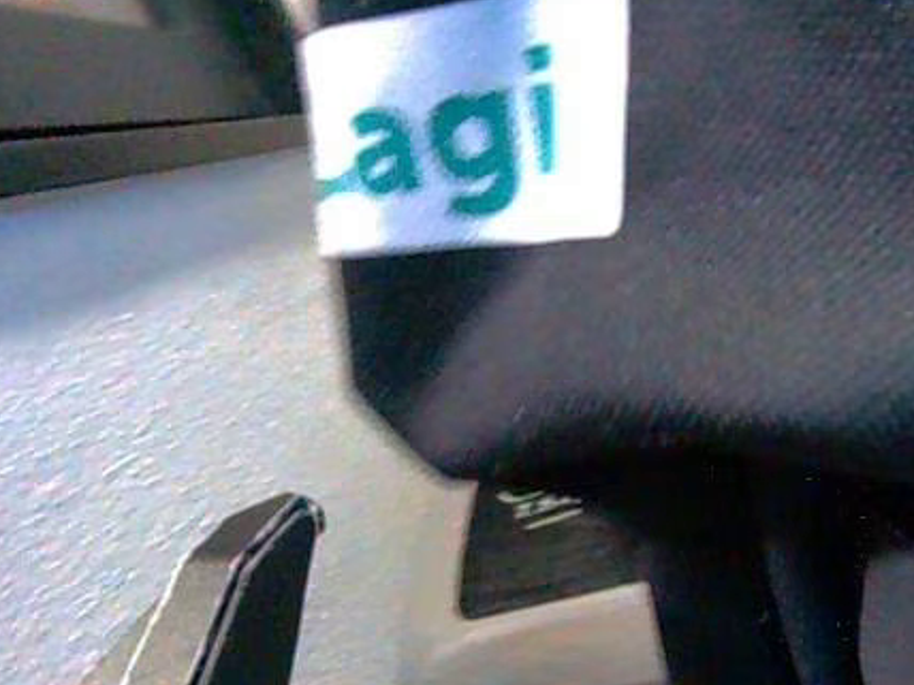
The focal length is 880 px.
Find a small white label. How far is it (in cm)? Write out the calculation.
Position in the image: (466, 120)
Opposite edges: (463, 3), (484, 243)
Size in pixels = √((484 − 463)² + (243 − 3)²) = 241 px
Actual size ≈ 2.5 cm
Depth = focal length × actual size / size in pixels = 880 × 2.5 / 241 = 9.1 cm
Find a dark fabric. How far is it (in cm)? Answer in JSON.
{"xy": [904, 248], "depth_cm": 6.9}
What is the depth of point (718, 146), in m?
0.08
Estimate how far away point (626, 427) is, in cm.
9.0
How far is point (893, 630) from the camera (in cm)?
9.2
